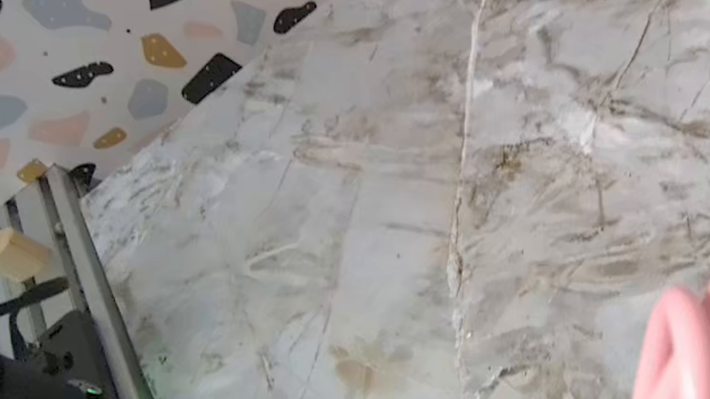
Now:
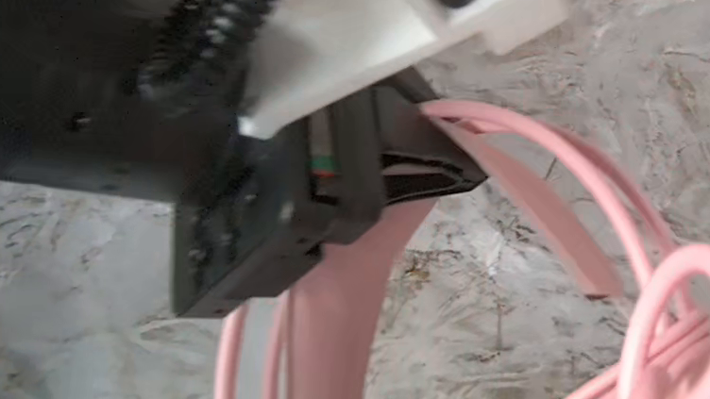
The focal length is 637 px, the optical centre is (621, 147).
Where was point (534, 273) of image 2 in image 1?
[635, 143]
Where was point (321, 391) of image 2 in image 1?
moved
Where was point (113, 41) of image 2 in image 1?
moved
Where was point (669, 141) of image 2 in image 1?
out of view
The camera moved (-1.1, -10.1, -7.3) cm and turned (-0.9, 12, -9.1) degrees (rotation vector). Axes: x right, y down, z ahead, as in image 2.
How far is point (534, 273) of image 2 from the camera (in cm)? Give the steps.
Match in image 1: (635, 143)
Lens distortion: small, but non-square pixels can throw off triangulation
Estimated depth ≈ 47.0 cm
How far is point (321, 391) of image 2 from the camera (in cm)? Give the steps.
Match in image 1: it moved, so can't triangulate
Estimated depth ≈ 23.7 cm
